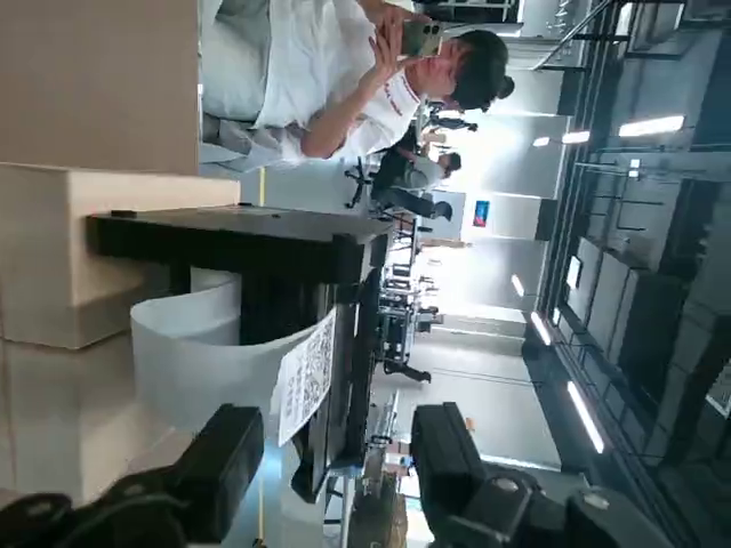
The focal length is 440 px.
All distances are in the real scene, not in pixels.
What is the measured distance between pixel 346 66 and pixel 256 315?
41.28 inches

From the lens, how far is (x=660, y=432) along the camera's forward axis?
408.2 centimetres

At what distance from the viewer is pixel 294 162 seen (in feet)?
4.052

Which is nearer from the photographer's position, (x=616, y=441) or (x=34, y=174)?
(x=34, y=174)

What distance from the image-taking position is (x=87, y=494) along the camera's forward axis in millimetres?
263

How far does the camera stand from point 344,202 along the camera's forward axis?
4406 mm

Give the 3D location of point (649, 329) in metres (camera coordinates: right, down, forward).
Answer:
(3.077, 0.557, 4.811)

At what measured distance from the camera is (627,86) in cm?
564.8

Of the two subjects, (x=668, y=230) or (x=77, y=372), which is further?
(x=668, y=230)

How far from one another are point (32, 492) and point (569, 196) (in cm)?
676.7

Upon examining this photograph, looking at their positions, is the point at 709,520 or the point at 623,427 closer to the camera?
the point at 709,520

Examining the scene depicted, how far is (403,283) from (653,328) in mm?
3179

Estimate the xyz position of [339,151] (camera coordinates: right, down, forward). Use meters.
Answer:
(-0.082, -0.359, 1.245)

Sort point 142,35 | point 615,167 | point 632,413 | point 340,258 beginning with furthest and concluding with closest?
point 615,167, point 632,413, point 142,35, point 340,258

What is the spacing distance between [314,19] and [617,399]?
523.9 cm

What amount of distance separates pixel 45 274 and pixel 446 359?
6686 mm

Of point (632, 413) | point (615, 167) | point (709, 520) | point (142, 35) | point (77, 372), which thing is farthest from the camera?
point (615, 167)

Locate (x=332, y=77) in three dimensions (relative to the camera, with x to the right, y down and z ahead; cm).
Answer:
(-9.3, -52.0, 113.4)

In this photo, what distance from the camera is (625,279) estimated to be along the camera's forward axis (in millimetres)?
5082

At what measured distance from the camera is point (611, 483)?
4638mm

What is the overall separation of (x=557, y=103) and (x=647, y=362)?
11.735 ft

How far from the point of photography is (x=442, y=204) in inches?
176.27

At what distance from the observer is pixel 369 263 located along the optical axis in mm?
246
